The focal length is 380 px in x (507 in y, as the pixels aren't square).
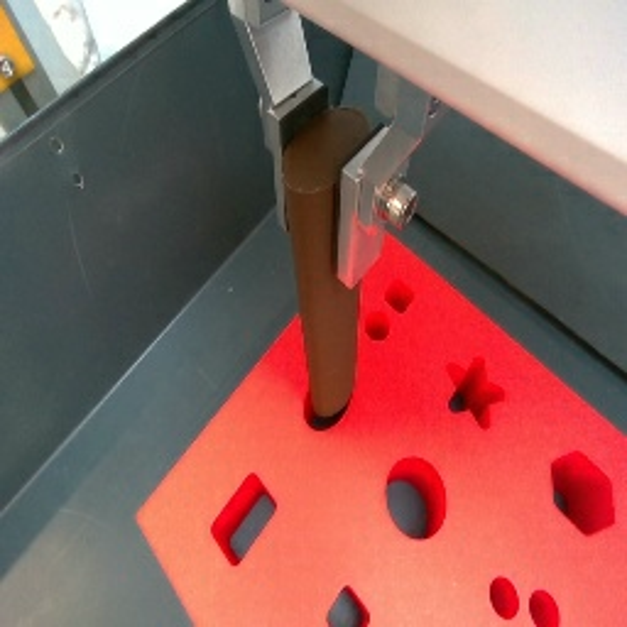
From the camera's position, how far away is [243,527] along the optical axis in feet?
0.868

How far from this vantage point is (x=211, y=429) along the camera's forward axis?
0.811 ft

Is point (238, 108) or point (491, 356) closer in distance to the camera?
point (491, 356)

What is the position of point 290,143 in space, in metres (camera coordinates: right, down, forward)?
(-0.005, -0.042, 0.125)

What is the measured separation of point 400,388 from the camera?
25.2 cm

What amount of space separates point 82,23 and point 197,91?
3.21 inches

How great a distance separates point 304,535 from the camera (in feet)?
0.721

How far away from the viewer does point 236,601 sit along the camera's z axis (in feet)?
0.684

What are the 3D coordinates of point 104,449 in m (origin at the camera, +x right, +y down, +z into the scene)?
(-0.158, 0.080, 0.296)

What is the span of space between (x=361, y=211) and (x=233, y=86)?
23.9 centimetres

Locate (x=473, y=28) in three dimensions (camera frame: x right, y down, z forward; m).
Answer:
(0.030, -0.038, 0.067)

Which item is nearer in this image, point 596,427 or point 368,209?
point 368,209

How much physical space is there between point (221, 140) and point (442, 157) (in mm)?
195

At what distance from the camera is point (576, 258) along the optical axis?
0.974ft

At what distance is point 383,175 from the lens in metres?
0.107

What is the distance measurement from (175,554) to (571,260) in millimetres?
326

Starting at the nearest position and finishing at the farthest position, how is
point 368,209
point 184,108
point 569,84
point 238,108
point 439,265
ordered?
point 569,84, point 368,209, point 184,108, point 238,108, point 439,265

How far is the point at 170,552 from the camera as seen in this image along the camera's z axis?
0.220 meters

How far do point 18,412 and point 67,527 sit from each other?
2.81 inches

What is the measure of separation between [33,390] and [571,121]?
0.327 meters

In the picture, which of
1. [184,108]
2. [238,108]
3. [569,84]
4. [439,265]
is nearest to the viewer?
[569,84]

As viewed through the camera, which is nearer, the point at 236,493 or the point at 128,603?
the point at 236,493

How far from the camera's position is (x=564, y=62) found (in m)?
0.061
